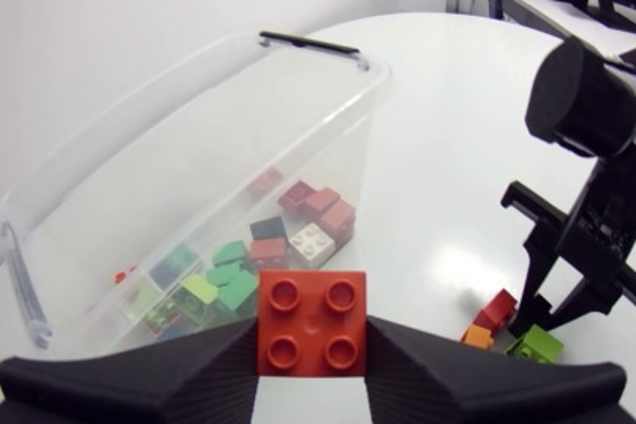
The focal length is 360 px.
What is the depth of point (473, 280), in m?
0.32
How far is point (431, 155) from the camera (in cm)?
42.5
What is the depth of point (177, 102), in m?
0.30
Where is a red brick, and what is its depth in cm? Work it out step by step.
Pixel: (312, 320)
Edge pixels: (311, 271), (311, 377)
Apparent size = 377 - 271 = 106 px
Actual size ≈ 2.9 cm
Distance from the camera = focal length × actual size / apparent size = 360 × 2.9 / 106 = 9.8 cm
